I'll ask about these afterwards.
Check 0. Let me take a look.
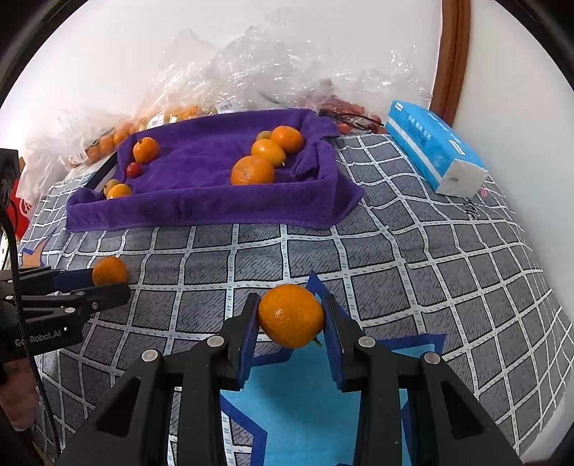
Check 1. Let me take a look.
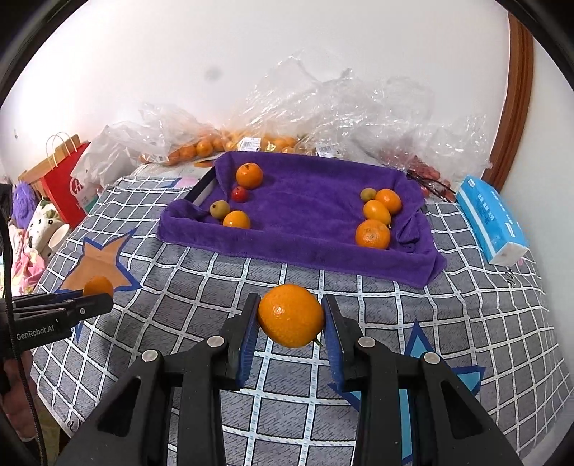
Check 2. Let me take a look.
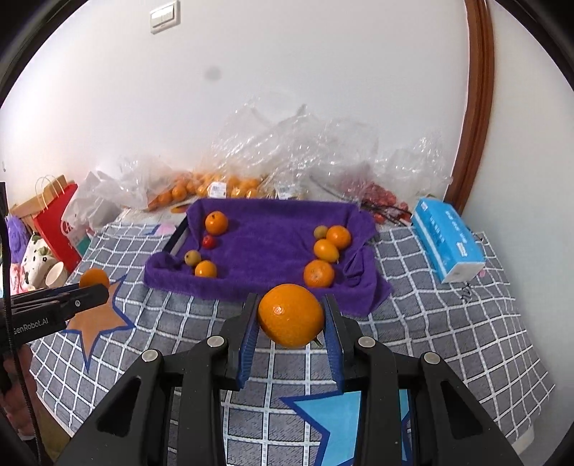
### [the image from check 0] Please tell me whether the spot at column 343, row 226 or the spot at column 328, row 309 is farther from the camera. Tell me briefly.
The spot at column 343, row 226, by depth.

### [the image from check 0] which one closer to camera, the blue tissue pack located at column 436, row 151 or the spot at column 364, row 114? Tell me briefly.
The blue tissue pack located at column 436, row 151.

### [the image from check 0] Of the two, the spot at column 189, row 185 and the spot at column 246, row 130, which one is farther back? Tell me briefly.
Farther: the spot at column 246, row 130

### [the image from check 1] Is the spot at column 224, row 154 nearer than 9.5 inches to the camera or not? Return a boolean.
False

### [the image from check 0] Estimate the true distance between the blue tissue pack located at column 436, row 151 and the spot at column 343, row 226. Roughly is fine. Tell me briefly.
It comes to 6 inches.

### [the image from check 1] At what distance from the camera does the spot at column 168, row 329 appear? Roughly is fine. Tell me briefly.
The spot at column 168, row 329 sits about 7 inches away.

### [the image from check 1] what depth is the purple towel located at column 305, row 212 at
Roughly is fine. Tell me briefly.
I'd say 12 inches.

